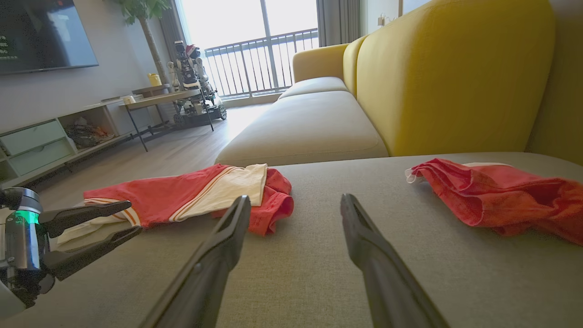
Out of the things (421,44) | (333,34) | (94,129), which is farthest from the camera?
(333,34)

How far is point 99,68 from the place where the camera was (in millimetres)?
2493

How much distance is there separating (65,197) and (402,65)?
7.080 ft

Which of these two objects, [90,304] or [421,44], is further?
[421,44]

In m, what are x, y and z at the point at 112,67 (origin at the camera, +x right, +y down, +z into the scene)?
(-2.138, -1.157, 2.640)

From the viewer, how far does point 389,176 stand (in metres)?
0.380

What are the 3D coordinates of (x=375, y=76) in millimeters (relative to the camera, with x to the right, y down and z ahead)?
(324, -335, 871)

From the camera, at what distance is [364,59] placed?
3.854ft

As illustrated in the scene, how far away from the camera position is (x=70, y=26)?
6.992ft

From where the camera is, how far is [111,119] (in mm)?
2230

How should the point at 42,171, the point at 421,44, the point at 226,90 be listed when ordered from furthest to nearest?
the point at 226,90, the point at 42,171, the point at 421,44

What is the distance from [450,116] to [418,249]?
42.8cm

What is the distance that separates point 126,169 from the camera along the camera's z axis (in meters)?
1.829

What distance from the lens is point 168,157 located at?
76.84 inches

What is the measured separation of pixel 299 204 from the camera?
1.115 ft

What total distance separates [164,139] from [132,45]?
1487mm

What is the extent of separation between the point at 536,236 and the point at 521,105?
40.1cm

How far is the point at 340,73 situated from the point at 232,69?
84.86 inches

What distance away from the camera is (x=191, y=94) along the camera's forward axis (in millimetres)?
2321

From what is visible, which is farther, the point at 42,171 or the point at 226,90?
the point at 226,90

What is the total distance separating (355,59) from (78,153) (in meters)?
2.428

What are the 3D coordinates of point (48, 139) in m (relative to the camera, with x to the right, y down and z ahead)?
(-1.928, -0.193, 1.713)

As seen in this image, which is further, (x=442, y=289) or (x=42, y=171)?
(x=42, y=171)
